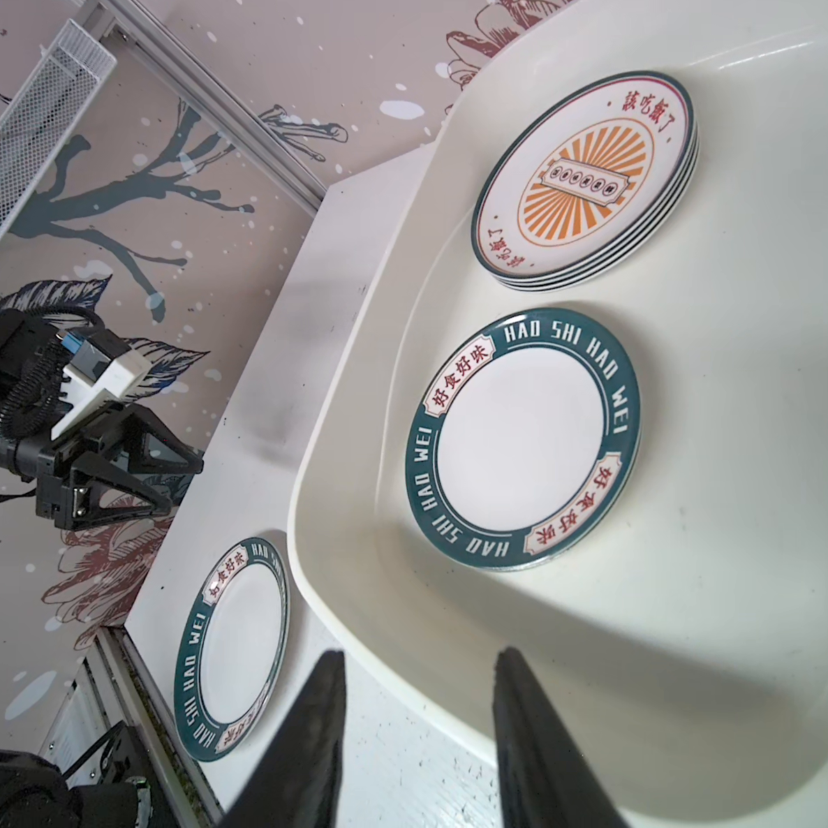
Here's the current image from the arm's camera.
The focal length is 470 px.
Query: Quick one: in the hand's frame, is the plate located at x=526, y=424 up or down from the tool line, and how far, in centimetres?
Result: down: 8.0
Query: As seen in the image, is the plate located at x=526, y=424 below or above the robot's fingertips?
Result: above
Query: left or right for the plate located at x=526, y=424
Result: right
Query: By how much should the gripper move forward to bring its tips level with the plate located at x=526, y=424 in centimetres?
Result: 23.6
